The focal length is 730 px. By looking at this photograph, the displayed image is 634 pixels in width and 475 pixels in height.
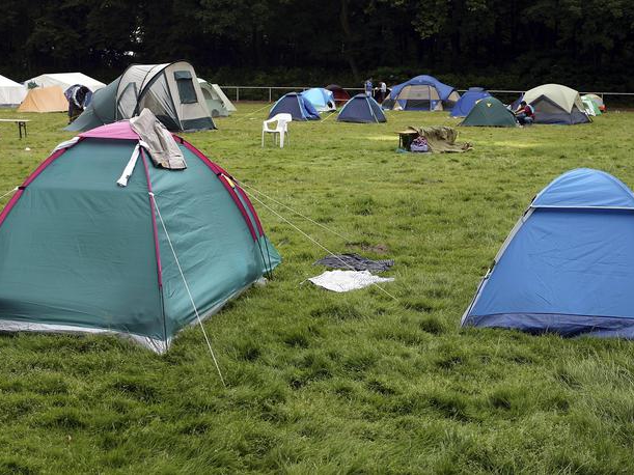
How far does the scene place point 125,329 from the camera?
537cm

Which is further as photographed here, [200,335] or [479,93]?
[479,93]

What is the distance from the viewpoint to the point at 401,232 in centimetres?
915

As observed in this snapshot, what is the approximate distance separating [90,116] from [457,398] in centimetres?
1879

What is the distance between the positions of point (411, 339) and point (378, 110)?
20764 millimetres

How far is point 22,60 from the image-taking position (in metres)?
53.5

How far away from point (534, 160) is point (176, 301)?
1173 cm

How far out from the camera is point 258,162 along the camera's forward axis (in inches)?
600

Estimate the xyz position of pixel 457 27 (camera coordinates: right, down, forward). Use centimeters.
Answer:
(826, -1239, 4294)

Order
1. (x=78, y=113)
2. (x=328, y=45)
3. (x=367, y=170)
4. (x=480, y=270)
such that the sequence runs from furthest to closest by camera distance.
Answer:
1. (x=328, y=45)
2. (x=78, y=113)
3. (x=367, y=170)
4. (x=480, y=270)

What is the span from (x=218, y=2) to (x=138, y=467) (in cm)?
4419

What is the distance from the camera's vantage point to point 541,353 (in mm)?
5307

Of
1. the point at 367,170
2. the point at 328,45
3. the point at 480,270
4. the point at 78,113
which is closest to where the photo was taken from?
the point at 480,270

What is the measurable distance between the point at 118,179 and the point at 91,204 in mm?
287

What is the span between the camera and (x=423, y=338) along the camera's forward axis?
5665 millimetres

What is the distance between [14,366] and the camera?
5.06 metres

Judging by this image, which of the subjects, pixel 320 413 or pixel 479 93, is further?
pixel 479 93

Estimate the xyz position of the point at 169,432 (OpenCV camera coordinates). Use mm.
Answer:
(-847, 1124, 4191)

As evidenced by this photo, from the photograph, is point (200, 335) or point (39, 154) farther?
point (39, 154)

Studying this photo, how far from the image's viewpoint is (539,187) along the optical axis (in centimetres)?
1224

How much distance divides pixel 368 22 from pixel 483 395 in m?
44.8

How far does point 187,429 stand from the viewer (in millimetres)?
4268

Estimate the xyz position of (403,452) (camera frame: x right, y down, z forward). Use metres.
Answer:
(0.48, 1.19, 4.02)
